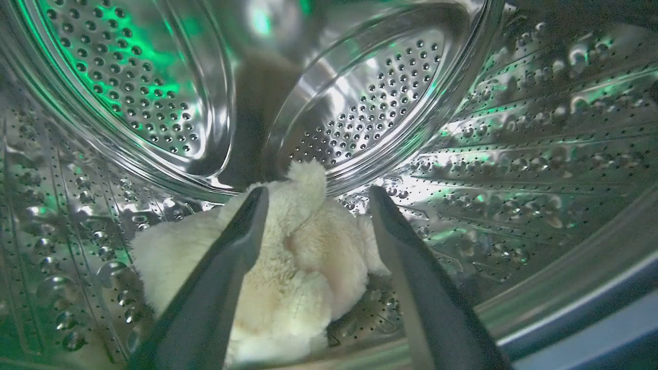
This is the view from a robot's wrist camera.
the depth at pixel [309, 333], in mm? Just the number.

154

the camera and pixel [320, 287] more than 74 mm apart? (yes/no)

Yes

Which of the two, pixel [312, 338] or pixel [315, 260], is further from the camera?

pixel [315, 260]

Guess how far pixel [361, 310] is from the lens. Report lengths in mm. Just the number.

195

